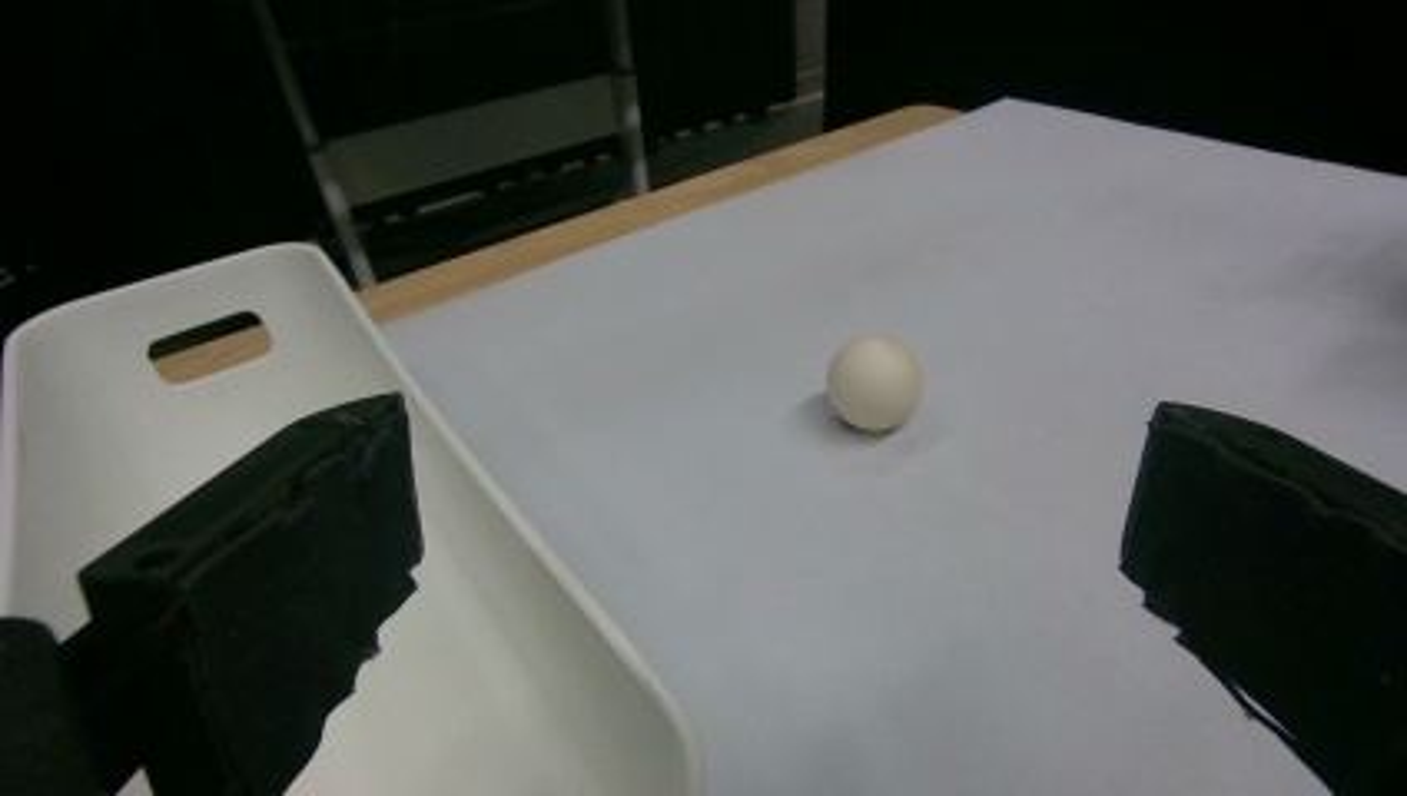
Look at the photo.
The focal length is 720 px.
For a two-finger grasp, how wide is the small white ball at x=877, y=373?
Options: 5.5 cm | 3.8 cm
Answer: 3.8 cm
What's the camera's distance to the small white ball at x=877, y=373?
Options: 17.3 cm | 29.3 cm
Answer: 29.3 cm
